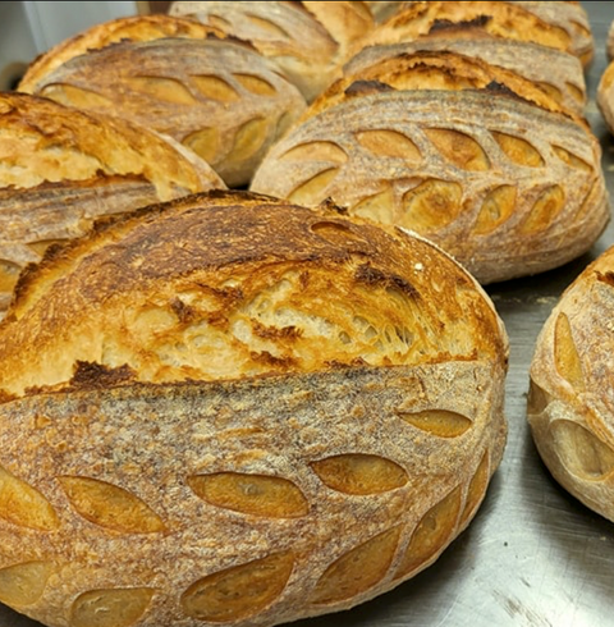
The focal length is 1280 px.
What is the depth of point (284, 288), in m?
0.657
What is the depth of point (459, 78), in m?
0.901
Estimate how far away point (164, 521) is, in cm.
60.6
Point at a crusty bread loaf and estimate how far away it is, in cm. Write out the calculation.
Pixel: (450, 161)
Edges: (297, 126), (606, 200)
Apparent size = √((606 − 297)² + (200 − 126)²) = 318 px
Real size ≈ 22.0 cm
Distance = focal length × real size ÷ apparent size = 1280 × 22.0 ÷ 318 = 88.6 cm
